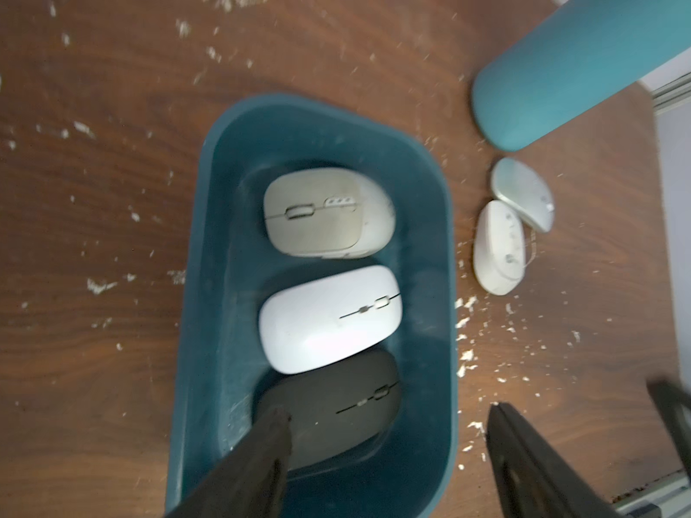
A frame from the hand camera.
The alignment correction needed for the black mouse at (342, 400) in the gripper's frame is 2.9 centimeters left and 8.5 centimeters down.
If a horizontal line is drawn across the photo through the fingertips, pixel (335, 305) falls above it.
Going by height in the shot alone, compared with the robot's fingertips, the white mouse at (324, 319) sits higher.
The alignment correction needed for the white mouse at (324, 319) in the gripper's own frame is 4.0 centimeters left and 3.6 centimeters down.
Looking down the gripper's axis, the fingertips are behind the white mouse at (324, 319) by 9.5 centimeters.
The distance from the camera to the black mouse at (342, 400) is 20.0 centimeters.
